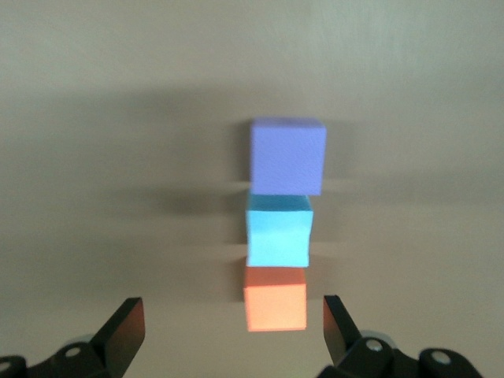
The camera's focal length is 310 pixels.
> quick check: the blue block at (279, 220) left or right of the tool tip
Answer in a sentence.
Measured against the claw, the blue block at (279, 220) lies right.
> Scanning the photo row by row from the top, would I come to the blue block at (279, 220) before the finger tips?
Yes.
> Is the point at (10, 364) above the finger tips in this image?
No.
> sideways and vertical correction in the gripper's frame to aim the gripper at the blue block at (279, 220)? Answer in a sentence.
The in-plane displacement from the gripper axis to the blue block at (279, 220) amounts to 1.3 in right and 0.9 in up.
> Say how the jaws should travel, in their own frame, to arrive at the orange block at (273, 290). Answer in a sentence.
The TCP reaches the orange block at (273, 290) after a tool-frame translation of 1.3 in right, 2.3 in down and 5.5 in forward.
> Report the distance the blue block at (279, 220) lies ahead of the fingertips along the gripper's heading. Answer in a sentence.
For the fingertips to be even with the blue block at (279, 220), the arm must advance 3.9 in.
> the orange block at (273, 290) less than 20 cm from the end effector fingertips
yes
